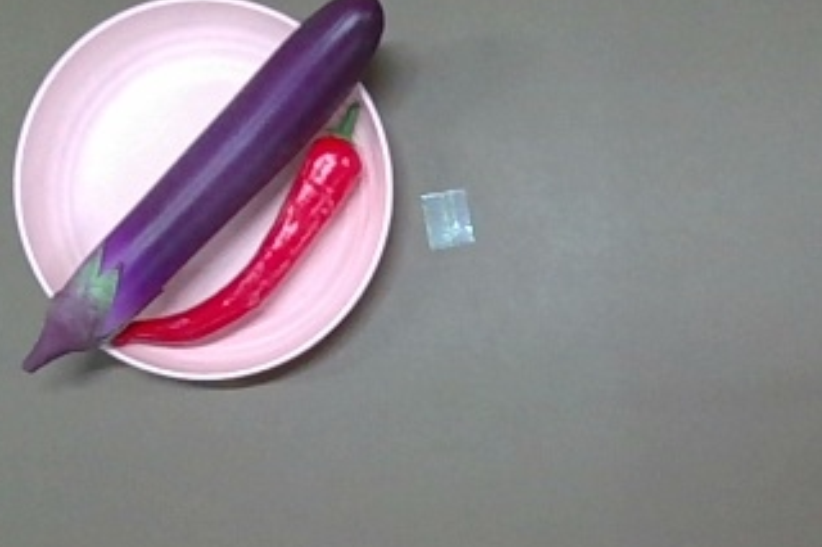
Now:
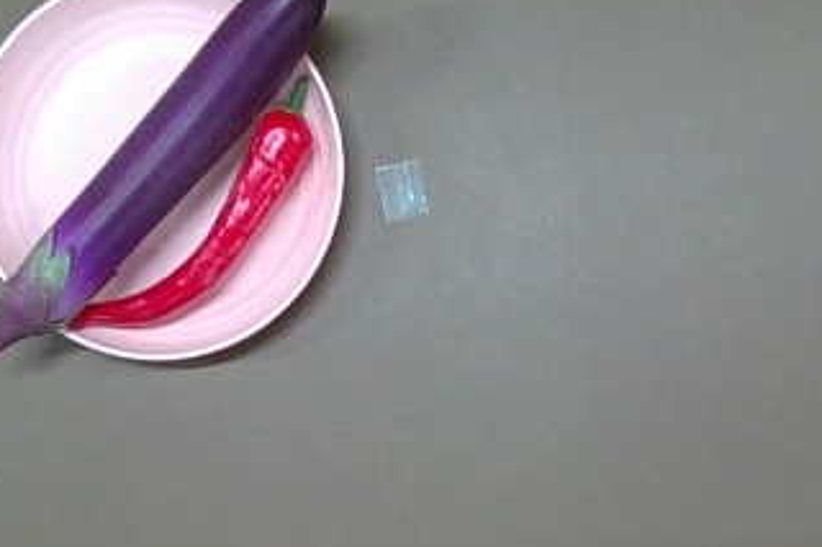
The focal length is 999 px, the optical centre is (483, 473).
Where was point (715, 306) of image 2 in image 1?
[755, 343]
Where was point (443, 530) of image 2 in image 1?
out of view
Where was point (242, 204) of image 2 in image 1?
[290, 227]
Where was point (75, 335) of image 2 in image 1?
[118, 352]
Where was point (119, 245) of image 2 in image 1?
[166, 264]
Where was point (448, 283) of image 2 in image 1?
[490, 312]
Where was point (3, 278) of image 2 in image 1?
[49, 294]
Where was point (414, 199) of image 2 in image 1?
[460, 227]
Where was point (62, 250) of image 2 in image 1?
[111, 267]
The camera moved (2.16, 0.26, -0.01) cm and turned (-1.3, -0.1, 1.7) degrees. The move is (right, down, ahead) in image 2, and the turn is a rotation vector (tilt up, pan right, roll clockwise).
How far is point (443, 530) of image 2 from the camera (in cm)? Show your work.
Match in image 1: out of view, so can't triangulate
Estimated depth ~ 55.4 cm
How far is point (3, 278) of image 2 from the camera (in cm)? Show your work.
Match in image 1: (49, 294)
Lens distortion: small
Corrected for the turn = (49, 294) rotated by (1.3, 0.1, -1.7) degrees = (44, 284)
Parallax in x = 44 - 3 = 41 px
Pixels from centre = 44 - 483 = -439 px
Depth = (focal length * move right - pixels from centre * move ahead) / parallax = (999 * 2.16 - (-439) * (-0.01)) / 41 = (2157.84 - 4.39) / 41 = 2153.45 / 41 = 52.5 cm
